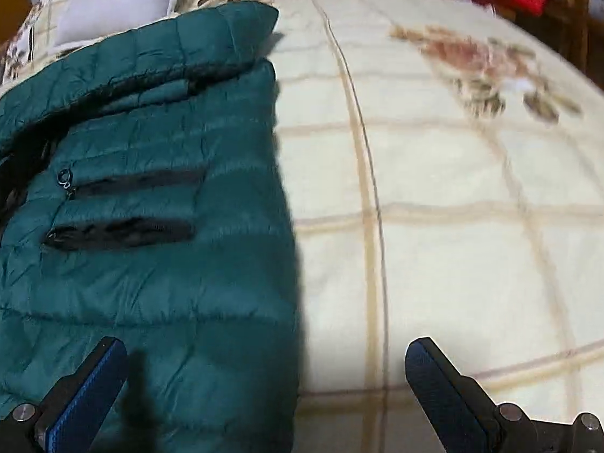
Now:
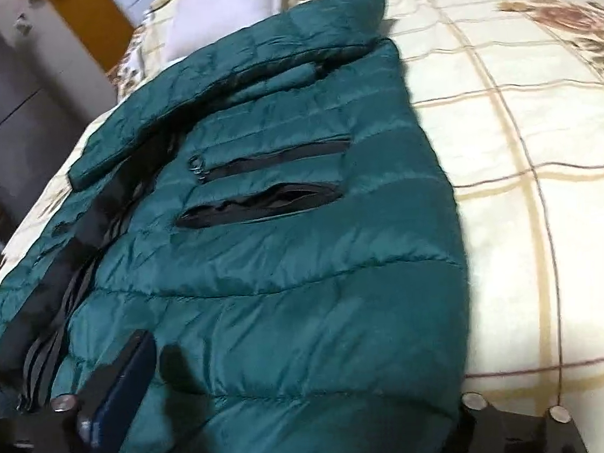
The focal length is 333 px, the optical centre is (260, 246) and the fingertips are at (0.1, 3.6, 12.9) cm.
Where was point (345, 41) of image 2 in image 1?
[223, 60]
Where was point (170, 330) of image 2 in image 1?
[47, 354]
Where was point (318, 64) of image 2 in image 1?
[192, 82]
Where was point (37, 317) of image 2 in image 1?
out of view
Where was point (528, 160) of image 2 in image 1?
[375, 200]
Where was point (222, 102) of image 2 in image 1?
[96, 111]
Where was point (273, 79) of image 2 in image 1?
[147, 92]
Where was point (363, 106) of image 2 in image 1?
[223, 137]
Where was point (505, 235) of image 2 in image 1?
[341, 272]
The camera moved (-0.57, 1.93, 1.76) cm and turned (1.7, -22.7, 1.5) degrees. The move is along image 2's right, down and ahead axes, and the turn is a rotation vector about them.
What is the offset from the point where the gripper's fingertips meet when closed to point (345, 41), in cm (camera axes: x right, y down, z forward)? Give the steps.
In image 1: (223, 60)
Lens distortion: too large to triangulate
Estimated depth: about 24.3 cm
Right of the camera: about 7.3 cm
Down from the camera: about -17.8 cm
Offset = (right, down, depth) - fingertips = (7.3, -17.8, 24.3) - (0.1, 3.6, 12.9) = (7.2, -21.4, 11.4) cm
Between the fingers? no
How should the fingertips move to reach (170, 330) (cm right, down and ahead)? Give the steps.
In image 1: (47, 354)
Lens distortion: too large to triangulate
Estimated depth: about 13.8 cm
Right of the camera: about -3.9 cm
Down from the camera: about 3.7 cm
Offset = (right, down, depth) - fingertips = (-3.9, 3.7, 13.8) - (0.1, 3.6, 12.9) = (-4.0, 0.1, 0.9) cm
Between the fingers? maybe
